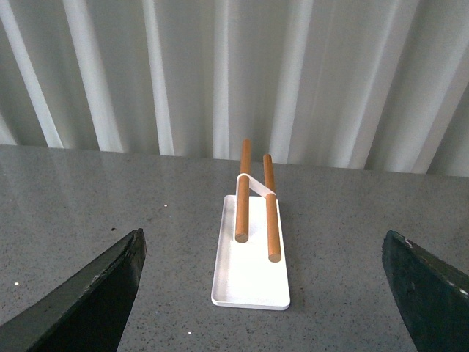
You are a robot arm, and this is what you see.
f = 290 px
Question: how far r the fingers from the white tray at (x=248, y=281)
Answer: about 340 millimetres

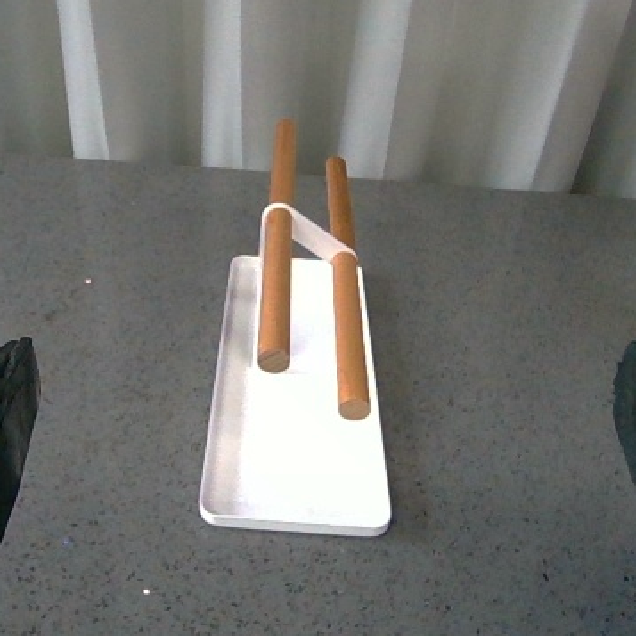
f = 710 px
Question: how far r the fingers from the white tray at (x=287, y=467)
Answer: about 339 millimetres

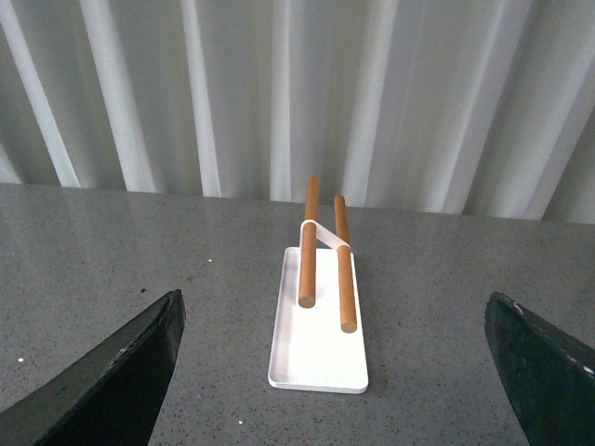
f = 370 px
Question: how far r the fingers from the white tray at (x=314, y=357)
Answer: about 339 millimetres

